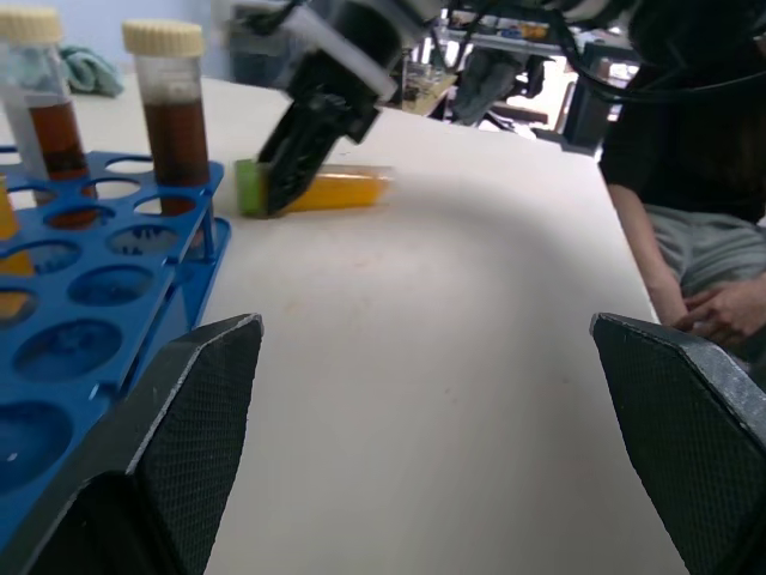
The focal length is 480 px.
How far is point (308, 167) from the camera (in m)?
0.300
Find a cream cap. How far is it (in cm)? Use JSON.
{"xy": [169, 38], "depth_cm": 21.1}
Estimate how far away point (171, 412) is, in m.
0.062
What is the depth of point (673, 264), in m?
0.894
